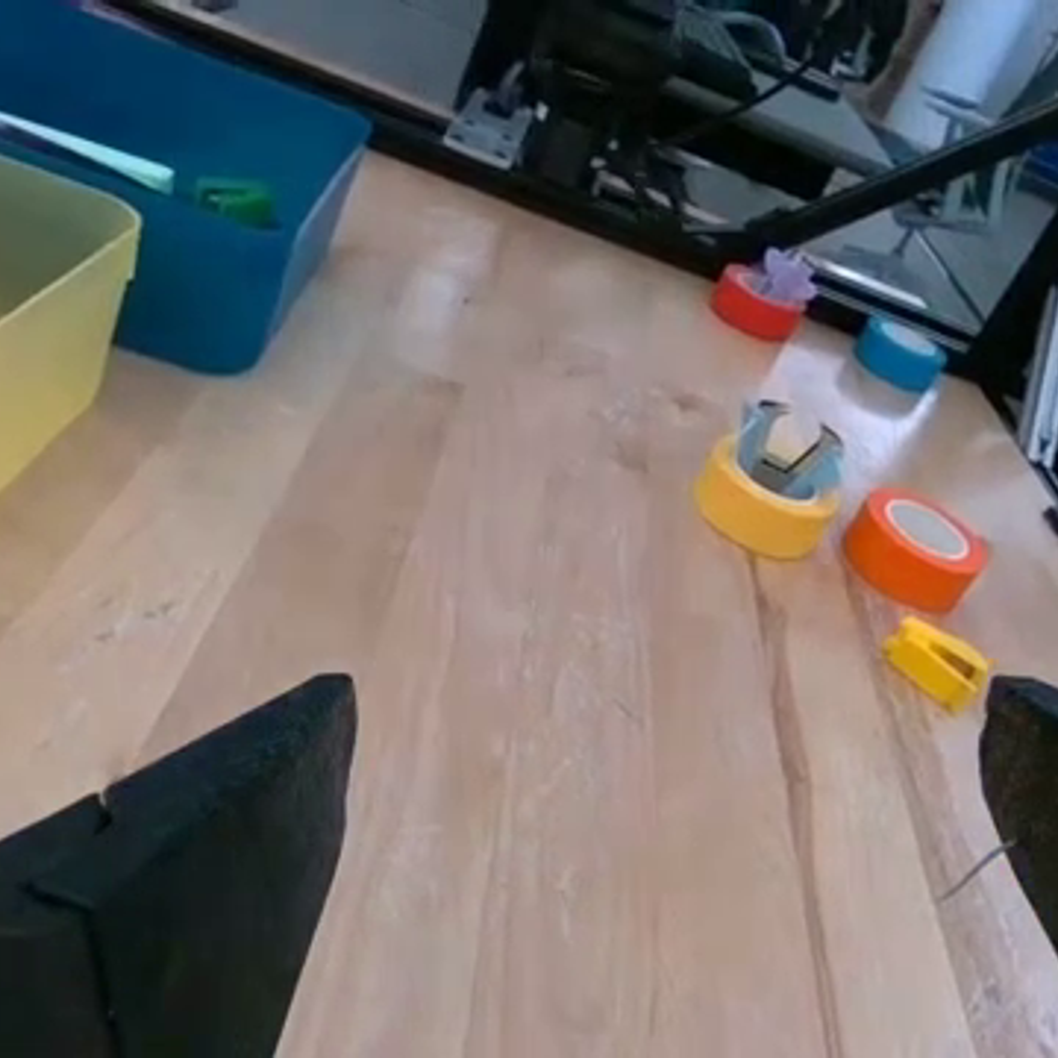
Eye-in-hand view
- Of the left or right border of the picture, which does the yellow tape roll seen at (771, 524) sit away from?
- Left
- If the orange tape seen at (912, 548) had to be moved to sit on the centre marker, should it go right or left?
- Left
